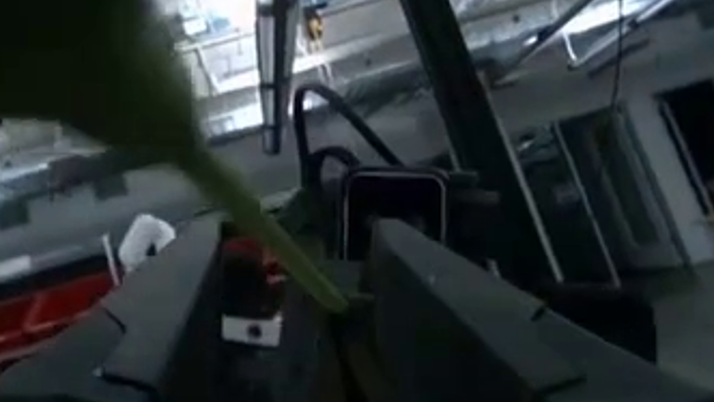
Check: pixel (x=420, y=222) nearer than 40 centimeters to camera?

Yes.

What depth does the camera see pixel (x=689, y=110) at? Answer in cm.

514.8 centimeters.

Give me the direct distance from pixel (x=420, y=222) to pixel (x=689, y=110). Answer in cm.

535.9 centimeters.

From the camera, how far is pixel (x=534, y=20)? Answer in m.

4.911 meters.

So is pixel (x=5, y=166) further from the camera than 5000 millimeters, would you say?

No.

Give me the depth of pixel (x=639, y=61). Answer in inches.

201.7 inches.

